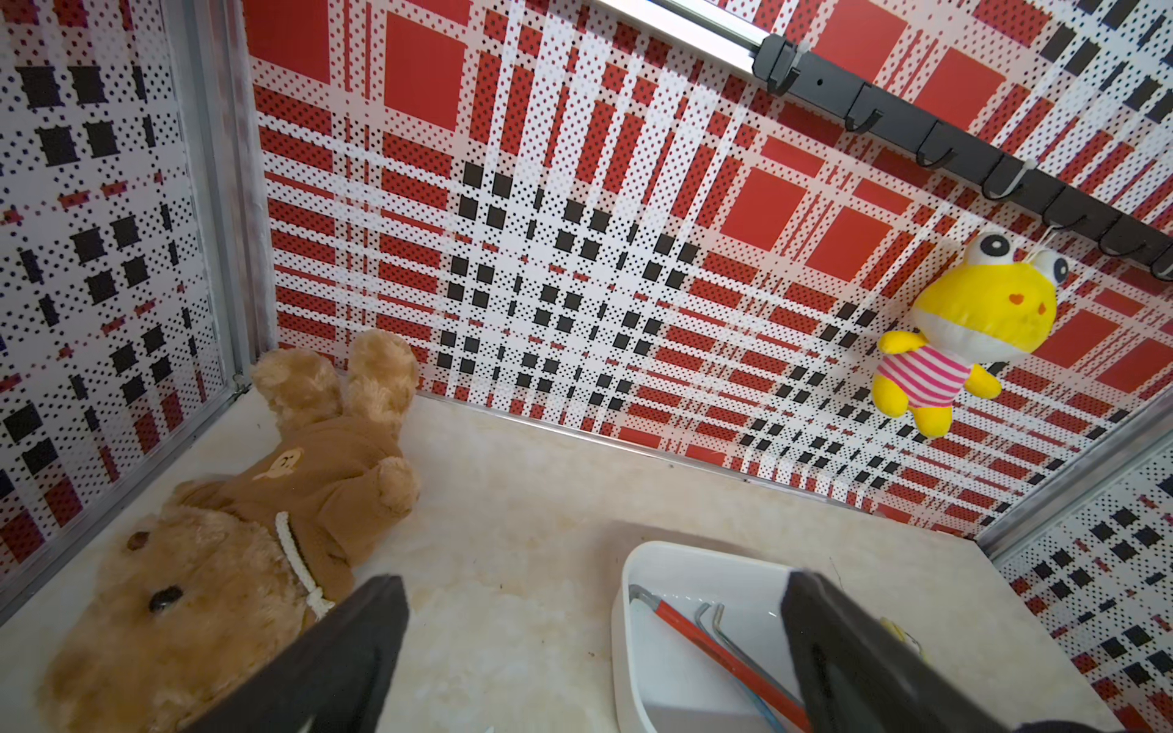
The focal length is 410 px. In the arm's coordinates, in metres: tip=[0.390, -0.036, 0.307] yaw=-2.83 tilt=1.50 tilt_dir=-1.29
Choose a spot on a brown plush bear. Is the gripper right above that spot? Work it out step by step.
Brown plush bear: at (230, 571)
Spot straight below the gripper: below the picture
Gap right in the picture ≈ -0.161 m
Gap up in the picture ≈ 0.095 m
Picture right, in the arm's axes = (cos(yaw), sin(yaw)) = (cos(-2.83), sin(-2.83)) = (-0.952, -0.307)
Picture up, in the arm's axes = (-sin(yaw), cos(yaw)) = (0.307, -0.952)
Move = gap right * picture right + gap up * picture up = -0.161 * (-0.952, -0.307) + 0.095 * (0.307, -0.952) = (0.182, -0.041) m
Target = tip + move = (0.390, -0.036) + (0.182, -0.041) = (0.572, -0.077) m
Length of the move = sqrt(0.182^2 + (-0.041)^2) = 0.187 m
Lined up (within 0.02 m)? 0.187 >= 0.02, so no
